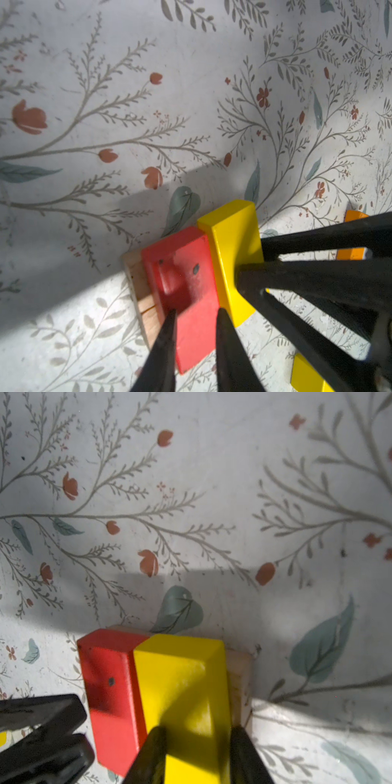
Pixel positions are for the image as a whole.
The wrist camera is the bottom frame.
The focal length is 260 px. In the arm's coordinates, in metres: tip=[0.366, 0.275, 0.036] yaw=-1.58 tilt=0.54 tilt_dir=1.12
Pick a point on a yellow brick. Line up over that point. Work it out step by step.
Yellow brick: pixel (183, 684)
Spot straight below the gripper: (196, 740)
Gap right in the image ≈ -0.002 m
Gap up in the image ≈ 0.024 m
Image right, in the arm's axes = (cos(yaw), sin(yaw)) = (cos(-1.58), sin(-1.58)) = (-0.009, -1.000)
Image up, in the arm's axes = (-sin(yaw), cos(yaw)) = (1.000, -0.009)
Move = gap right × image right + gap up × image up = -0.002 × (-0.009, -1.000) + 0.024 × (1.000, -0.009) = (0.024, 0.002) m
New position = tip + move = (0.366, 0.275) + (0.024, 0.002) = (0.390, 0.277) m
Distance to move = √(0.024² + 0.002²) = 0.024 m
Lined up before the move (within 0.02 m)? 0.024 ≥ 0.02, so no
